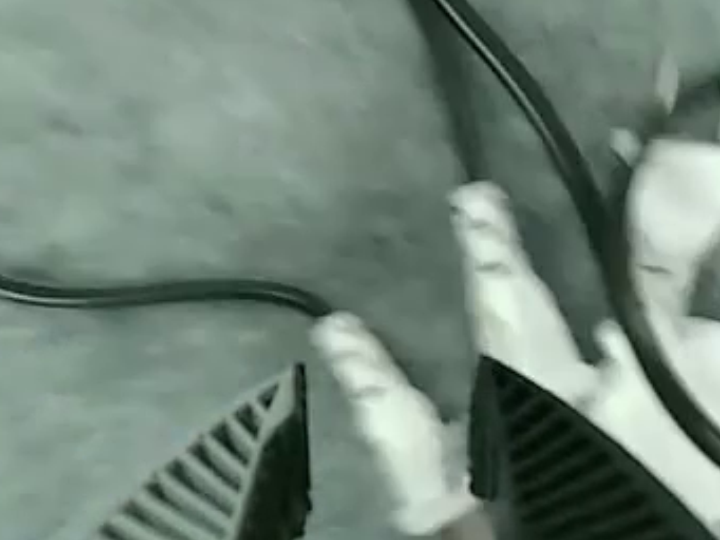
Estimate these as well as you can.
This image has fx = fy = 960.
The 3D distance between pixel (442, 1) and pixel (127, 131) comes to 2.2 inches.
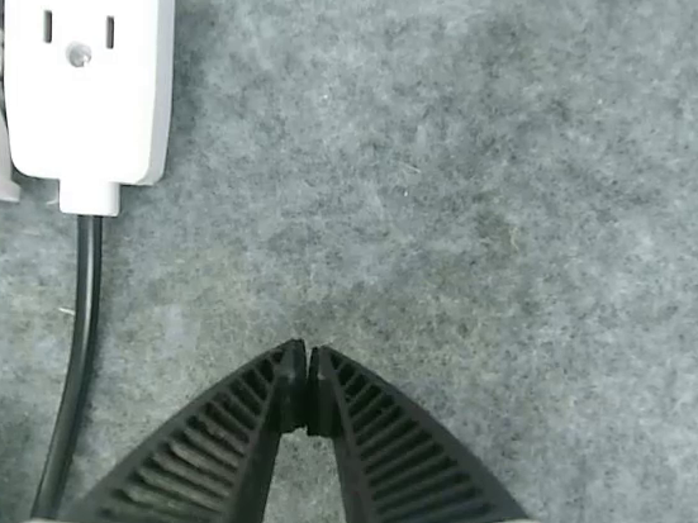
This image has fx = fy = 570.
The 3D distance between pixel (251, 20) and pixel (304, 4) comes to 0.6 inches.
